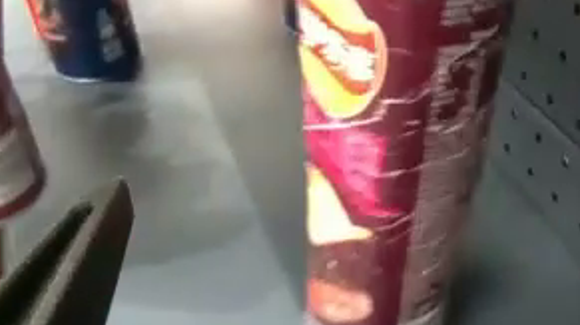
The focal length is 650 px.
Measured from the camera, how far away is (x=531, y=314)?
0.319m

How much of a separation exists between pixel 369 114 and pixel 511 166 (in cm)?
21.8

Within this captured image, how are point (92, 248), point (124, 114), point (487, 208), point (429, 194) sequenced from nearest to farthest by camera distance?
point (92, 248), point (429, 194), point (487, 208), point (124, 114)

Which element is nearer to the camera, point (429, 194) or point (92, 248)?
point (92, 248)

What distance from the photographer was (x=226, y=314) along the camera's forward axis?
33.1cm

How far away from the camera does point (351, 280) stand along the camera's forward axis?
0.253 metres

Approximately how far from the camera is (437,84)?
0.194 m

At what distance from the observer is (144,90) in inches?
19.72

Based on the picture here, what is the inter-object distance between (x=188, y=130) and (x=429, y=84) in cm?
28.5

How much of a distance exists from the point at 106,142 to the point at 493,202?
0.839 feet

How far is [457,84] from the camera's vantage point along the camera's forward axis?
0.644ft

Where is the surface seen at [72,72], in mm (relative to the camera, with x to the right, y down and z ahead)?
(-160, -65, 503)

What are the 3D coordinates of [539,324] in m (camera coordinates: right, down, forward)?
(0.125, 0.081, 0.314)

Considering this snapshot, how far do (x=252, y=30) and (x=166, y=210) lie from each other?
8.81 inches

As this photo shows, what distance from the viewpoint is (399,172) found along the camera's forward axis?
0.703 ft

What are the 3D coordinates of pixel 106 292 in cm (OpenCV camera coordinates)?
(-3.1, 2.2, 11.2)

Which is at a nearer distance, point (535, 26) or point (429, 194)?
point (429, 194)

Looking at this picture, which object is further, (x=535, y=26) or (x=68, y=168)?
(x=68, y=168)

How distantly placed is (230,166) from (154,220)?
2.51 inches

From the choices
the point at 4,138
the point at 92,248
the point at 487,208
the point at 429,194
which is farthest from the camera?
the point at 487,208

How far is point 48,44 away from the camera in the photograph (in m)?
0.487

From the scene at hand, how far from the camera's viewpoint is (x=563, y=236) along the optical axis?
34.9cm

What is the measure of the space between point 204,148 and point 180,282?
0.116m
